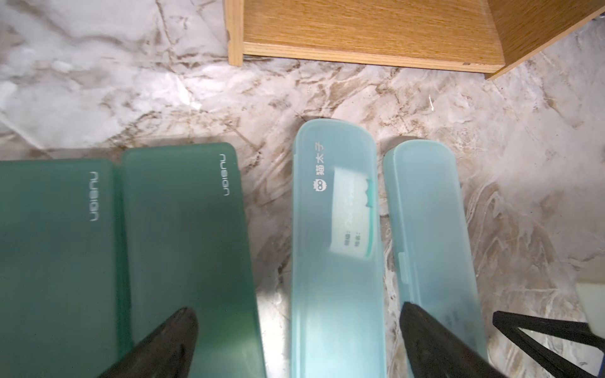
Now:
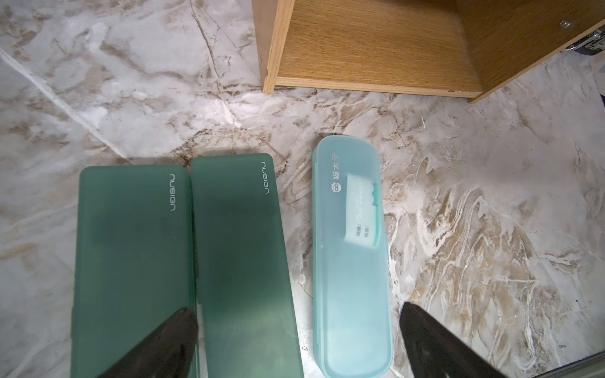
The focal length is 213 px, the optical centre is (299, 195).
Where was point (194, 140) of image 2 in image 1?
[137, 125]
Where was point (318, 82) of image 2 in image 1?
[299, 51]
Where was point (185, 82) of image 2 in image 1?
[125, 50]
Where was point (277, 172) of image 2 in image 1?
[246, 166]
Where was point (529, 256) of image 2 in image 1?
[550, 261]
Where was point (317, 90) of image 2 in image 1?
[300, 62]
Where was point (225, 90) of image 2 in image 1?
[180, 61]
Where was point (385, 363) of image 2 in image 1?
out of view
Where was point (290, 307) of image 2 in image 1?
[255, 339]
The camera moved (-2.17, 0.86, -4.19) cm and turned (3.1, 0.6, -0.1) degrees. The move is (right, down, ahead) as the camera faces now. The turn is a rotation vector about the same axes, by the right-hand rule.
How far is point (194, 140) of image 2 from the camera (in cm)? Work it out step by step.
Match in image 1: (137, 125)
Lens distortion: small
Corrected for the turn = (137, 125) rotated by (-3.1, -0.6, 0.1) degrees = (136, 137)
Disparity in x = 136 - 194 = -58 px
Pixels from centre = 136 - 299 = -163 px
Depth = (focal length * move right - pixels from centre * move ahead) / disparity = (213 * (-2.17) - (-163) * (-4.19)) / (-58) = (-462.21 - 682.97) / (-58) = -1145.18 / (-58) = 19.7 cm
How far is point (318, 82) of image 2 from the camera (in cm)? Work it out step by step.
Match in image 1: (299, 51)
Lens distortion: small, but non-square pixels can throw off triangulation
Depth ~ 22.8 cm
